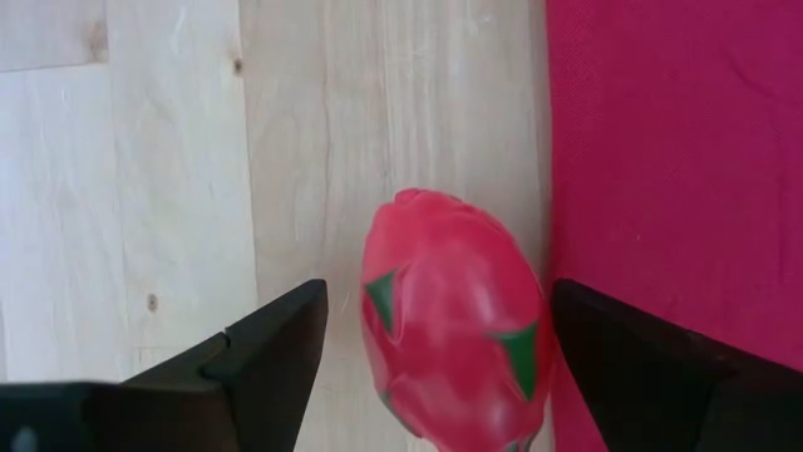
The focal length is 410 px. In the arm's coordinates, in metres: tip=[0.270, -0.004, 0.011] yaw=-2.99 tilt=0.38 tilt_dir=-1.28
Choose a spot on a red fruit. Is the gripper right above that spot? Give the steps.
Red fruit: at (453, 299)
Spot straight below the gripper: (442, 300)
Gap right in the picture ≈ 0.003 m
Gap up in the picture ≈ 0.004 m
Picture right, in the arm's axes = (cos(yaw), sin(yaw)) = (cos(-2.99), sin(-2.99)) = (-0.989, -0.151)
Picture up, in the arm's axes = (-sin(yaw), cos(yaw)) = (0.151, -0.989)
Move = gap right × picture right + gap up × picture up = 0.003 × (-0.989, -0.151) + 0.004 × (0.151, -0.989) = (-0.002, -0.004) m
Target = tip + move = (0.270, -0.004) + (-0.002, -0.004) = (0.268, -0.008) m
Distance to move = √((-0.002)² + (-0.004)²) = 0.004 m
Lined up (within 0.02 m)? 0.004 < 0.02, so yes
